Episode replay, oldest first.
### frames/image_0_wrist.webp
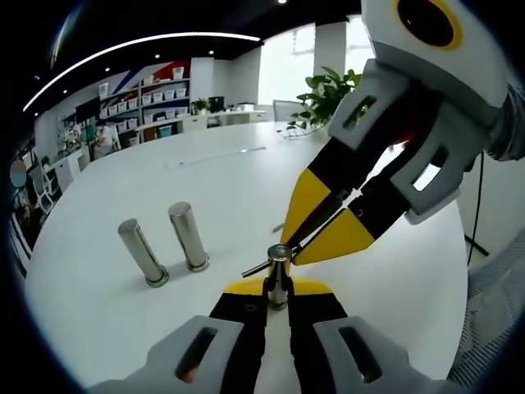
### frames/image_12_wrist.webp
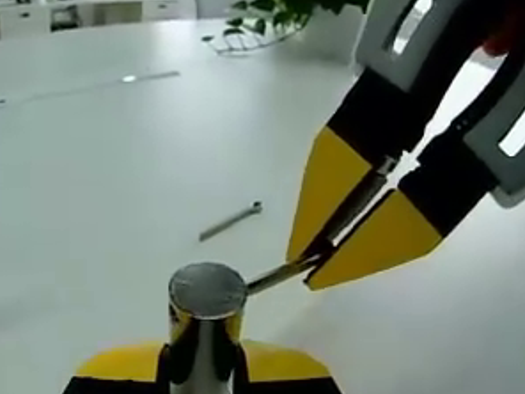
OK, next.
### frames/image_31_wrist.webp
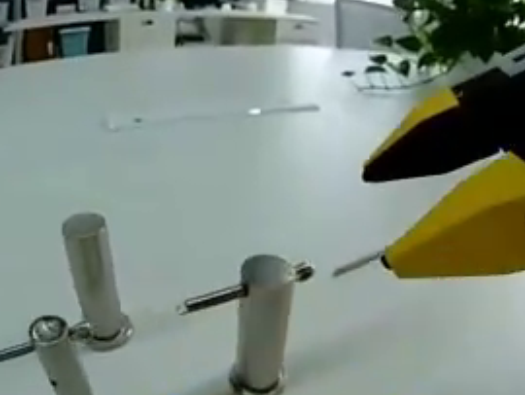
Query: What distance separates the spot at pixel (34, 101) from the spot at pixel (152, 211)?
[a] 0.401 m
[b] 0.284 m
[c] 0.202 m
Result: a
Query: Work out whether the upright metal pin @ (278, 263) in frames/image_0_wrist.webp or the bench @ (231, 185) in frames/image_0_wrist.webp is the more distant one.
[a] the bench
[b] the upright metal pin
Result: a
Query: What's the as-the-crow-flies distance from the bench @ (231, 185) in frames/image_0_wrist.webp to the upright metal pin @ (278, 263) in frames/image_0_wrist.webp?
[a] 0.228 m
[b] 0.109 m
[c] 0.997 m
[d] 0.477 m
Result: a
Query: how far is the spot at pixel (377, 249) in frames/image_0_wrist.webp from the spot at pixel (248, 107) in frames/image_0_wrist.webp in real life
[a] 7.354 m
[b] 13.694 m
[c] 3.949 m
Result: c
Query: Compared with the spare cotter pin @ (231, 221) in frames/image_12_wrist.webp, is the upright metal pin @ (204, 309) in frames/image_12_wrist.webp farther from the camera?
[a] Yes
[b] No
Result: b
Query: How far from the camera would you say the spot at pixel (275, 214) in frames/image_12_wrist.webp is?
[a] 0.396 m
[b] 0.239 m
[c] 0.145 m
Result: b
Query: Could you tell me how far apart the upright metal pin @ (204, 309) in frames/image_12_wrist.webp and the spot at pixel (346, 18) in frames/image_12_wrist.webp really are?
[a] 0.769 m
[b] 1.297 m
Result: a
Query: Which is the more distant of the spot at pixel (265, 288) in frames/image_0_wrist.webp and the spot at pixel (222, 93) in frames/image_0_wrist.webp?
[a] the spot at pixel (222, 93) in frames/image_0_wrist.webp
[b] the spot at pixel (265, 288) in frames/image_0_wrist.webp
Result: a
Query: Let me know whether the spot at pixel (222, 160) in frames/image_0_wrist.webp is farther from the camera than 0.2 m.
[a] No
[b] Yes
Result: b
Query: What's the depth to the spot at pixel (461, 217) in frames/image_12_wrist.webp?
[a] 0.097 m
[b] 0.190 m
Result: a
